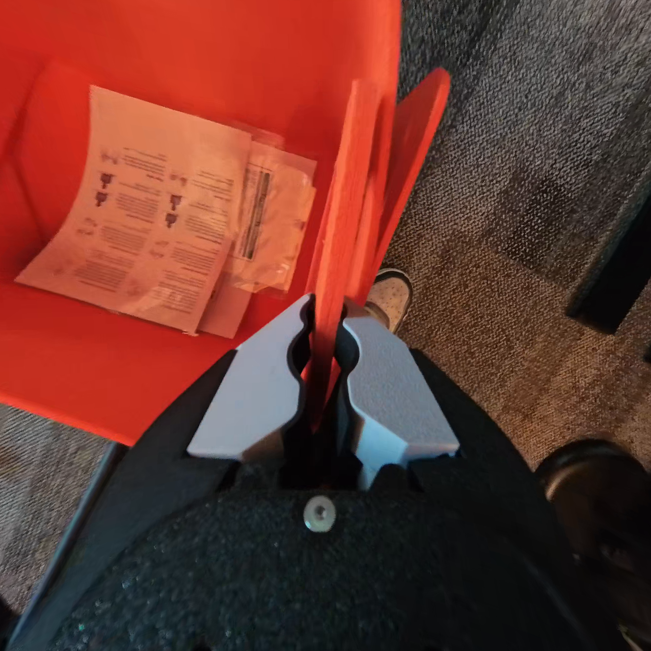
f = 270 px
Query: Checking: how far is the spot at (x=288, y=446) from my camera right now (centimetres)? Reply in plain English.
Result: About 7.1 centimetres.
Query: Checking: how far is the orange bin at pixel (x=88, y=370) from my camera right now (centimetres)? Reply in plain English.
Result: About 20.1 centimetres.
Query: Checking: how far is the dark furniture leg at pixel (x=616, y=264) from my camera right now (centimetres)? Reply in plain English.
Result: About 48.4 centimetres.
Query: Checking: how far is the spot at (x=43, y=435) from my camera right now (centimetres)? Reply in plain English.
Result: About 51.7 centimetres.
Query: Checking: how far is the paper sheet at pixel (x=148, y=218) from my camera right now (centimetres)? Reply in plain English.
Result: About 22.1 centimetres.
